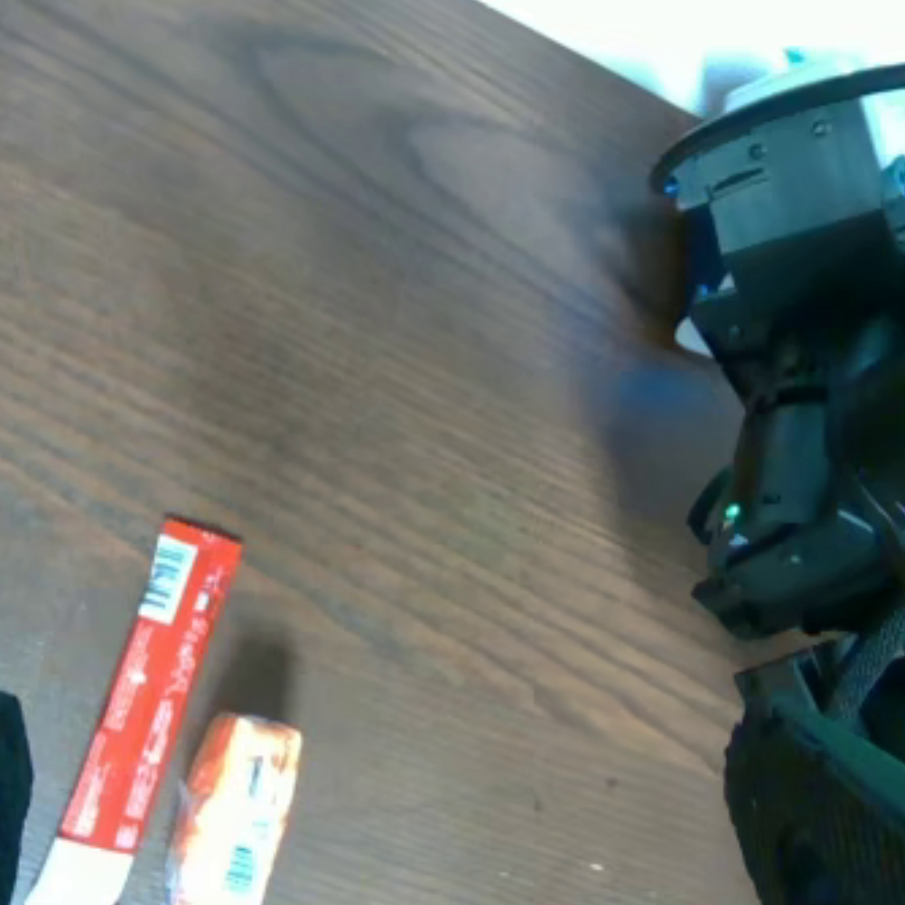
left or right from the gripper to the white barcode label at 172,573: left
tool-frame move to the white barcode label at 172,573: left: 3.0 inches, down: 5.3 inches, forward: 8.6 inches
